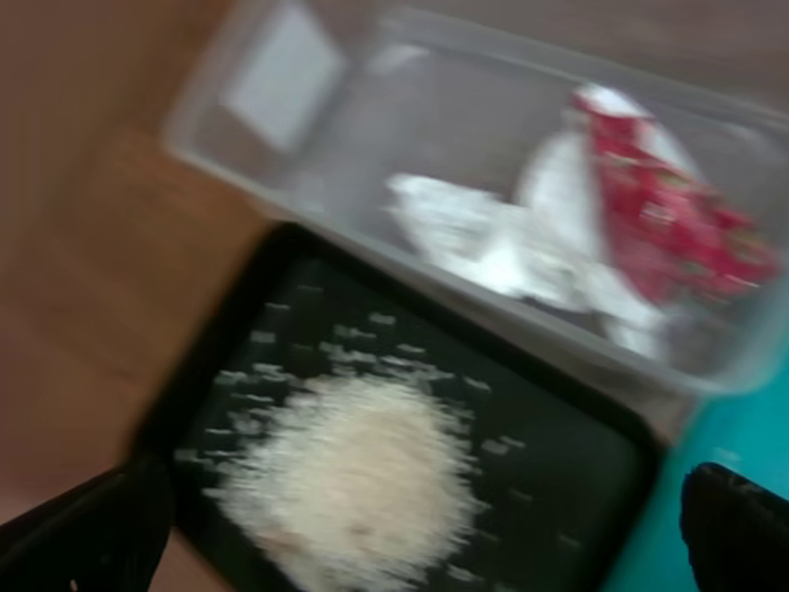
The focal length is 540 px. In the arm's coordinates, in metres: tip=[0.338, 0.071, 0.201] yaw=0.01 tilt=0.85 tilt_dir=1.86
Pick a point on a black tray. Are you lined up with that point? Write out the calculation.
Black tray: at (566, 449)
Spot straight below the gripper: (544, 489)
Error right in the picture ≈ 0.012 m
Error up in the picture ≈ 0.020 m
Picture right, in the arm's axes = (cos(yaw), sin(yaw)) = (cos(0.01), sin(0.01)) = (1.000, 0.010)
Picture up, in the arm's axes = (-sin(yaw), cos(yaw)) = (-0.010, 1.000)
Move = error right × picture right + error up × picture up = 0.012 × (1.000, 0.010) + 0.020 × (-0.010, 1.000) = (0.012, 0.020) m
Goal = tip + move = (0.338, 0.071) + (0.012, 0.020) = (0.350, 0.091) m
Length of the move = √(0.012² + 0.020²) = 0.023 m
Lined up (within 0.02 m)? 0.023 ≥ 0.02, so no
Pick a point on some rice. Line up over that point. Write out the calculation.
Rice: at (347, 494)
Spot straight below the gripper: (544, 489)
Error right in the picture ≈ -0.113 m
Error up in the picture ≈ -0.004 m
Picture right, in the arm's axes = (cos(yaw), sin(yaw)) = (cos(0.01), sin(0.01)) = (1.000, 0.010)
Picture up, in the arm's axes = (-sin(yaw), cos(yaw)) = (-0.010, 1.000)
Move = error right × picture right + error up × picture up = -0.113 × (1.000, 0.010) + (-0.004) × (-0.010, 1.000) = (-0.113, -0.005) m
Goal = tip + move = (0.338, 0.071) + (-0.113, -0.005) = (0.225, 0.066) m
Length of the move = √((-0.113)² + (-0.005)²) = 0.113 m
Already lined up (within 0.02 m)? 0.113 ≥ 0.02, so no
